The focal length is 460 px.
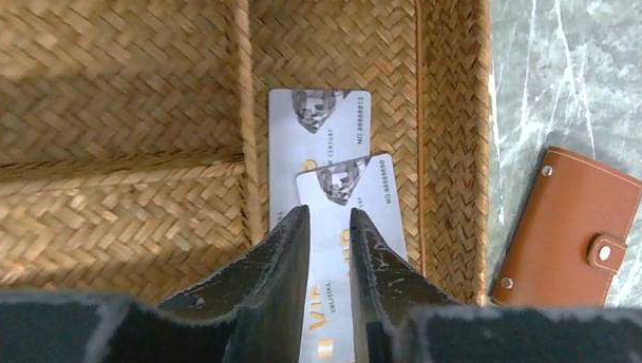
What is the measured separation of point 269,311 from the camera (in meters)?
0.074

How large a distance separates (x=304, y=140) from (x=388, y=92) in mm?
52

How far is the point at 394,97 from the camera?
0.243 meters

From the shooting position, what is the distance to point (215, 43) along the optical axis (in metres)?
0.218

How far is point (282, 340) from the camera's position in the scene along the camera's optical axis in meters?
0.086

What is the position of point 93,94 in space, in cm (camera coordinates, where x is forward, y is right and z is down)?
(21.0, -10.2, -4.0)

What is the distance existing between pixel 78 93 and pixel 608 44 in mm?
304

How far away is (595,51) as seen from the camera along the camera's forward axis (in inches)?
10.78

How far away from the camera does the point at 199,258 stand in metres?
0.234

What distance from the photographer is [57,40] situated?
202mm

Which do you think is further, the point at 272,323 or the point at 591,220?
the point at 591,220

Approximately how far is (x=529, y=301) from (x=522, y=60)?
14.6 cm

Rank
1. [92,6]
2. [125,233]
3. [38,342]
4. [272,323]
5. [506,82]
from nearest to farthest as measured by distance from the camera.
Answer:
[38,342] < [272,323] < [92,6] < [125,233] < [506,82]

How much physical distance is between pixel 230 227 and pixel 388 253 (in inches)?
5.73

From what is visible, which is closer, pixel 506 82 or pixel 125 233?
pixel 125 233

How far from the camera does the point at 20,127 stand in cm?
20.5

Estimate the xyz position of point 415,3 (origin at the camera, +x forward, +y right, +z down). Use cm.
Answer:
(23.4, 5.0, -9.4)

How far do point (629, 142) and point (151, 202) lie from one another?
30.1cm

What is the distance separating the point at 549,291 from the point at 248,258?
0.240 meters

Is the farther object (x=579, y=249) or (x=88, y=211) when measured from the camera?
(x=579, y=249)

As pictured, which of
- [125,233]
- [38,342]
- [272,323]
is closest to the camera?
[38,342]

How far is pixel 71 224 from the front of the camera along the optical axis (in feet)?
0.710

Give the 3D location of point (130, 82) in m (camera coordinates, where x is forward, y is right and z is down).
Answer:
(0.213, -0.087, -0.046)
